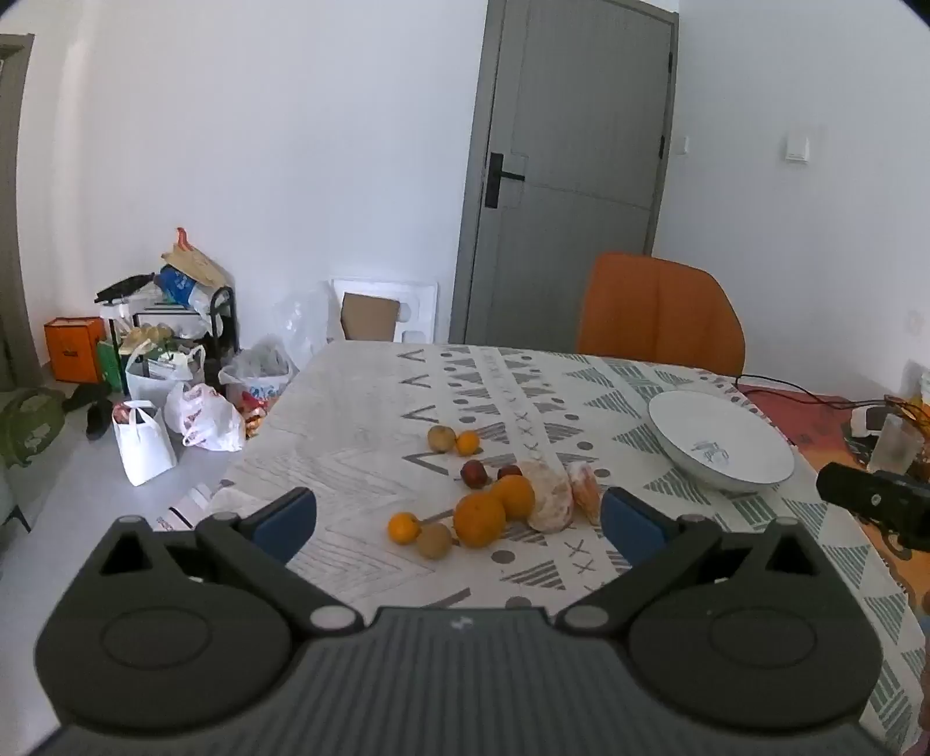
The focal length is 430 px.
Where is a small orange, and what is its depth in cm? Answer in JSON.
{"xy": [479, 518], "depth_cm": 31.5}
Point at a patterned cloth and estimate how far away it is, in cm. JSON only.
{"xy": [347, 431], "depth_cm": 44.1}
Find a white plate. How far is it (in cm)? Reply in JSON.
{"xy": [725, 445], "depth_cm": 48.8}
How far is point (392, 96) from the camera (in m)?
1.469
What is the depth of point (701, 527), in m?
0.084
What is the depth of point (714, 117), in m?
1.242
